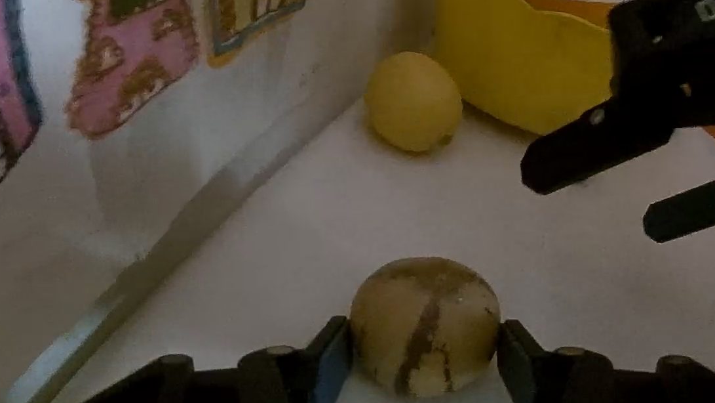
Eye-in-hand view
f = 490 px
Trimming the image from the top edge downward, which of the brown-blotched fruit at x=425, y=326 or the yellow fruit at x=412, y=101 stays visible longer? Return JSON.
=> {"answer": "the brown-blotched fruit"}
Does the part of the yellow bowl at x=519, y=67 lie within pixel columns width / 2 to width? Return JSON.
=> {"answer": "yes"}
